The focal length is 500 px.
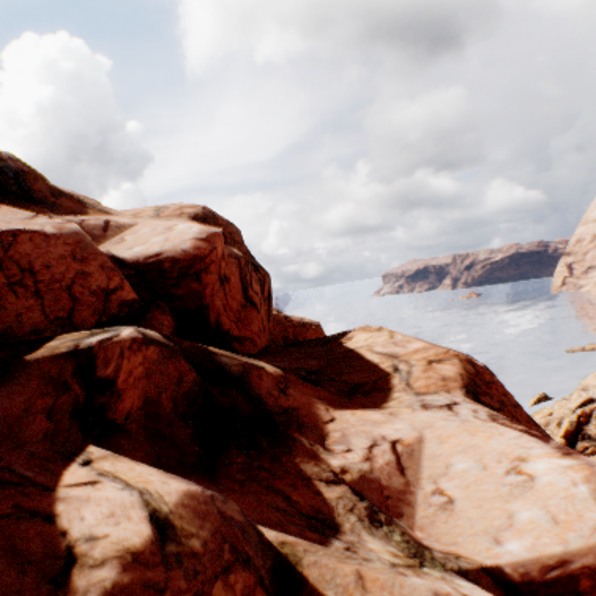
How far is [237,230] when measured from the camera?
102 ft

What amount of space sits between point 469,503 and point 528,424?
757cm

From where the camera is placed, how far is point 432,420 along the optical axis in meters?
16.1

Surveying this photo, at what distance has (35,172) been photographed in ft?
122

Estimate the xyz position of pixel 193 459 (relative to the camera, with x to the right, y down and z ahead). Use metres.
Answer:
(-2.59, 4.00, 11.82)

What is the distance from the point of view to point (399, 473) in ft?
45.1

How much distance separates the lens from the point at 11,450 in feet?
30.1

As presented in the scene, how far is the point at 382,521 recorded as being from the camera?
11.4m

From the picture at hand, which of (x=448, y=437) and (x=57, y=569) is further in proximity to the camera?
(x=448, y=437)

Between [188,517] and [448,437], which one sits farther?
[448,437]

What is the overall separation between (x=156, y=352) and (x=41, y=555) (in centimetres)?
662

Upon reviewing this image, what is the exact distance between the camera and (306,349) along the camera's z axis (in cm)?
2314

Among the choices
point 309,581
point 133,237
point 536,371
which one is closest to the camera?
point 309,581

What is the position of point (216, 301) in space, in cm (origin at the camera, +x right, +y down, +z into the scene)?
(-343, 24, 2096)

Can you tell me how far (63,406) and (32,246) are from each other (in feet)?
20.5

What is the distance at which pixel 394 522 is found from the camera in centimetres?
1174

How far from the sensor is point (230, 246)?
26.8 m

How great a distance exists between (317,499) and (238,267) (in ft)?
47.5

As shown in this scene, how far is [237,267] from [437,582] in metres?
17.3

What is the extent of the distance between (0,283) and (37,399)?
5146 mm

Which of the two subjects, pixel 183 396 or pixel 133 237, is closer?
pixel 183 396

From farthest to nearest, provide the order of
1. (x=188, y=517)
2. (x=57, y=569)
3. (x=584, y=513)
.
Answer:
(x=584, y=513)
(x=188, y=517)
(x=57, y=569)

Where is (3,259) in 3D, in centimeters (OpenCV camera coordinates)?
(-865, -112, 1433)
